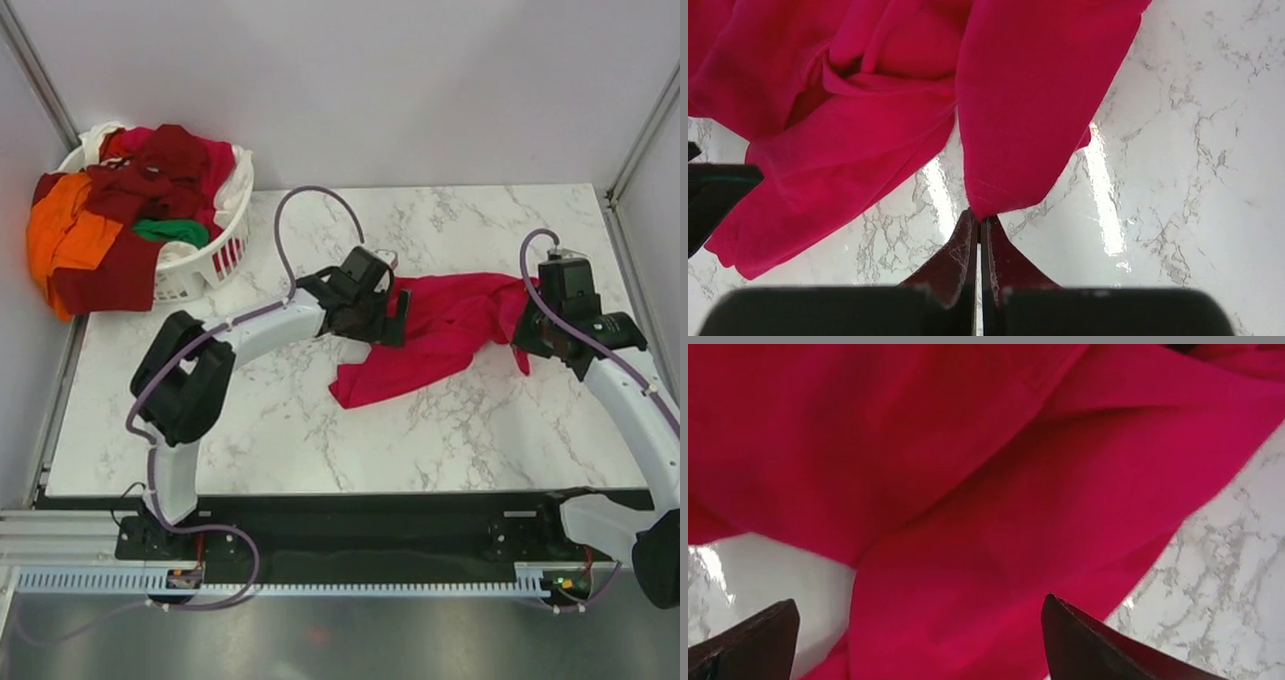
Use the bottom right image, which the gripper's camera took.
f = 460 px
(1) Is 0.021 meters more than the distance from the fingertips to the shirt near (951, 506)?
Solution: No.
